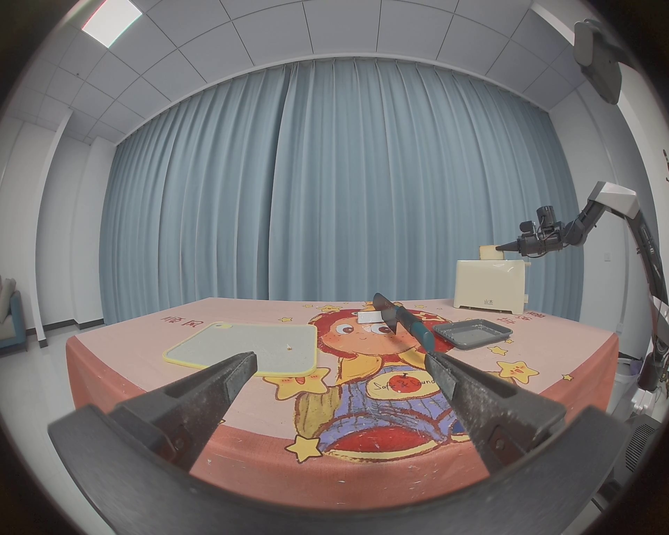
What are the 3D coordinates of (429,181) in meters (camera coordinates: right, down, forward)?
(0.657, -0.589, 1.094)

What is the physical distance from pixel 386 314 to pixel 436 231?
983 millimetres

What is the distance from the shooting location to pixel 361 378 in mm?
213

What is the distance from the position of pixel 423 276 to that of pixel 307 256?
0.754 metres

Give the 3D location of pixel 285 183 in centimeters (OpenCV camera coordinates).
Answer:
(-33.6, -57.6, 116.5)

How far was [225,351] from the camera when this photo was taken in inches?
10.17

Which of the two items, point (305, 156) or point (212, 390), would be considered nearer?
point (212, 390)

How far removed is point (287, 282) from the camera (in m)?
1.185

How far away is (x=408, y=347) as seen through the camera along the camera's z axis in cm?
29.1

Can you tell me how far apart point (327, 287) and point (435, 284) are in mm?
723

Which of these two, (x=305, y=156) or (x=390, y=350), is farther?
(x=305, y=156)

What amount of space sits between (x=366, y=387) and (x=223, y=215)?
4.730ft

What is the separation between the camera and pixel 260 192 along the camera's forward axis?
1.149m

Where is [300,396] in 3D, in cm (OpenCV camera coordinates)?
(-3.8, 14.7, 17.6)

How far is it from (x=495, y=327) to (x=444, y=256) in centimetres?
91.0

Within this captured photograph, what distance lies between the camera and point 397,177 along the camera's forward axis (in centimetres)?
110.6

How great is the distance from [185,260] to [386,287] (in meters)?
1.593

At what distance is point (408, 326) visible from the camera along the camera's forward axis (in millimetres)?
273

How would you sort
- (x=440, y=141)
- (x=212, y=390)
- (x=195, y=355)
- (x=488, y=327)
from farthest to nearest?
(x=440, y=141), (x=488, y=327), (x=195, y=355), (x=212, y=390)

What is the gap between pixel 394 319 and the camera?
0.351 meters

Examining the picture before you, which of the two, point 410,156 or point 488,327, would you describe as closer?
point 488,327

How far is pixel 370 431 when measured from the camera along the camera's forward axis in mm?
126

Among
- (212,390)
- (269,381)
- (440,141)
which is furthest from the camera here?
(440,141)
